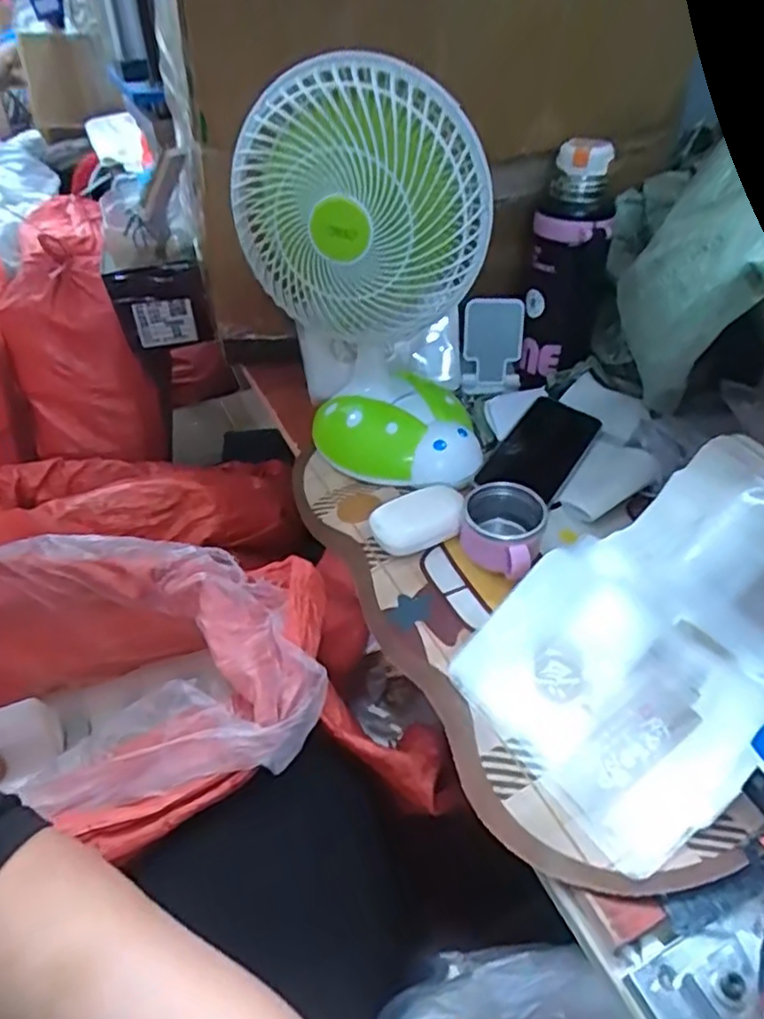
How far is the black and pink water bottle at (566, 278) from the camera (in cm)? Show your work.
Opposite edges: (577, 137), (545, 383)
Actual span ≈ 26.4 cm
Span in pixels = sqrt((577 - 545)^2 + (383 - 137)^2) = 248 px
Focal length ≈ 650 px
Distance = focal length * actual span / span in pixels = 650 * 26.4 / 248 = 69.2 cm
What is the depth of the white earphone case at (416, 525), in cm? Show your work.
Opposite edges: (374, 538), (464, 499)
Actual span ≈ 8.8 cm
Span in pixels = sqrt((464 - 374)^2 + (538 - 499)^2) = 98 px
Distance = focal length * actual span / span in pixels = 650 * 8.8 / 98 = 58.4 cm
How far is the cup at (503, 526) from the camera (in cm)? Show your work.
Opposite edges: (516, 483), (491, 573)
Actual span ≈ 7.9 cm
Span in pixels = sqrt((516 - 491)^2 + (573 - 483)^2) = 93 px
Distance = focal length * actual span / span in pixels = 650 * 7.9 / 93 = 55.2 cm
